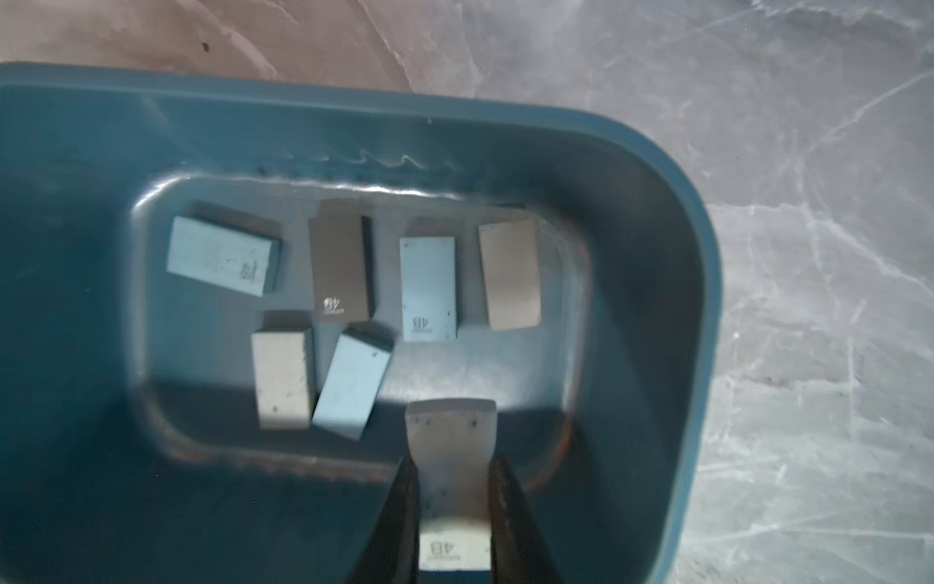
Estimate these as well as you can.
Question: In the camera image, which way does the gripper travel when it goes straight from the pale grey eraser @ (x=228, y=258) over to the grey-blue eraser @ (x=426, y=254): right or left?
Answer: right

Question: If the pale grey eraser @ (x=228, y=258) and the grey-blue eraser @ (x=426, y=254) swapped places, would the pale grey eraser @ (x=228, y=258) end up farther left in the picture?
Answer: no

